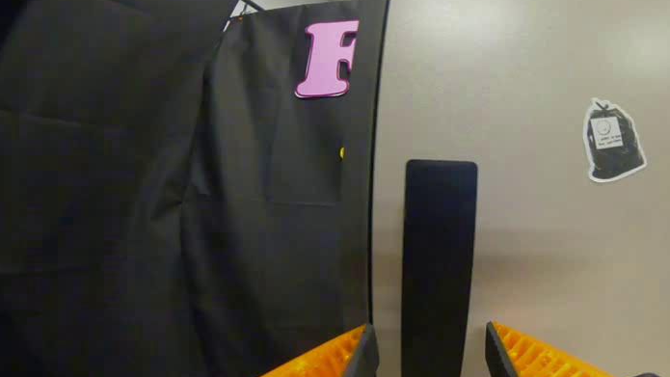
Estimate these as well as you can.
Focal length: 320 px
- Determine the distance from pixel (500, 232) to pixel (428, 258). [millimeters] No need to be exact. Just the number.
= 39
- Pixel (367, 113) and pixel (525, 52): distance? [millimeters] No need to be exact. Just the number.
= 96
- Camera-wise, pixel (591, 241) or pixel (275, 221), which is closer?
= pixel (591, 241)
